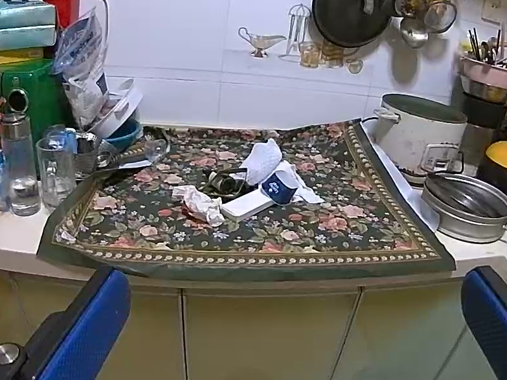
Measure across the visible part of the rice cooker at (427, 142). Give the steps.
True size ≈ 23.4 cm
Edges: (374, 129), (459, 151)
Size in the image = √((459 - 374)² + (151 - 129)²) = 88 px
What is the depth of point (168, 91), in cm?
104.6
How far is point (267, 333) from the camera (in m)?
0.72
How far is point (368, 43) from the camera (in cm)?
110.1
